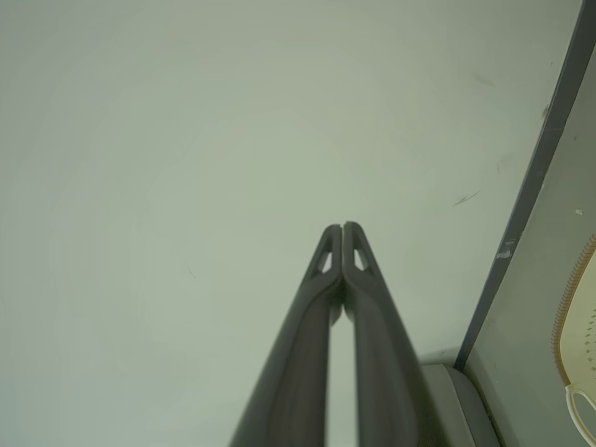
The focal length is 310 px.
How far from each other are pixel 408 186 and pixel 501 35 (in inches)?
10.27

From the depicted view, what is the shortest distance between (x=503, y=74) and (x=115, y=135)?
571 mm

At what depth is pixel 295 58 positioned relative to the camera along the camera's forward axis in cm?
40.4

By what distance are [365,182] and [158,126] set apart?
1.009ft

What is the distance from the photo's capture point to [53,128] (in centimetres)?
41.8

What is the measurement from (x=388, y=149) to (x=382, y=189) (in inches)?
2.53

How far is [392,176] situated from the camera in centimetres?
47.4

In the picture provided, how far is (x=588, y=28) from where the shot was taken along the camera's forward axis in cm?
39.6

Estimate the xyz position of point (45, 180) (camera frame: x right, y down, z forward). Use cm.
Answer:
(-35.4, -6.0, 44.7)

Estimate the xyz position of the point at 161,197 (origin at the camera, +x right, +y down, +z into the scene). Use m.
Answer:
(-0.203, -0.039, 0.472)

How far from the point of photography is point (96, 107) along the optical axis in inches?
16.21

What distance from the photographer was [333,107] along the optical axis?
428 millimetres

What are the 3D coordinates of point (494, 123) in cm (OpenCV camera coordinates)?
(31.8, -16.2, 45.4)

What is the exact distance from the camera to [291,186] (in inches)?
18.48

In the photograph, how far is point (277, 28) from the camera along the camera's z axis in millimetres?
392

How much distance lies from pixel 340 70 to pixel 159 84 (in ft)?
0.791

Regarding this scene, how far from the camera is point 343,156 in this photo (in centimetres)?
45.6

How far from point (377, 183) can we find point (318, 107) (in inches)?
5.90
